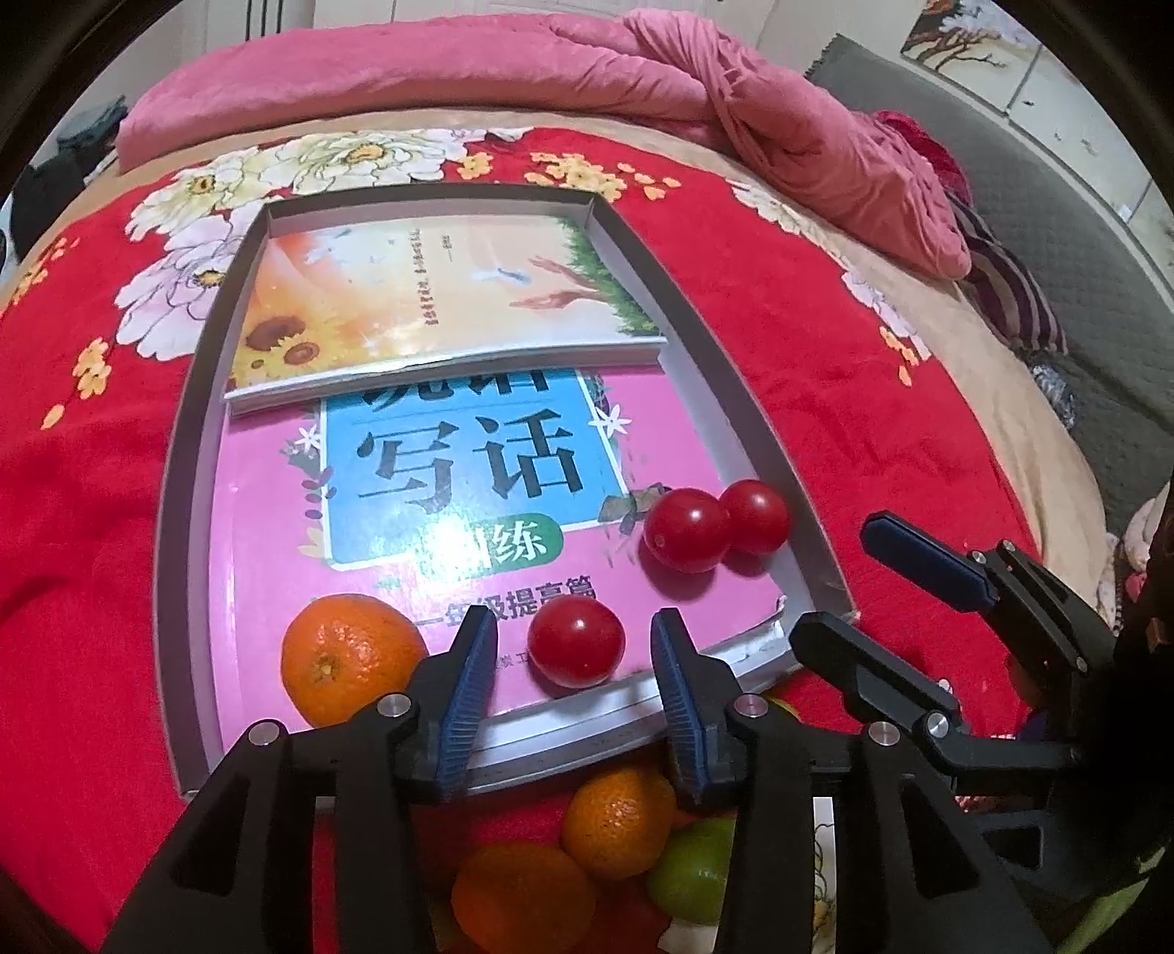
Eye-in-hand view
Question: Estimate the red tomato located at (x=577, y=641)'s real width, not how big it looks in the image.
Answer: 2.8 cm

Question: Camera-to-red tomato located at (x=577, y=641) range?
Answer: 12.1 cm

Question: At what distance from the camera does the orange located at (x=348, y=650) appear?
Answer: 9.4 cm

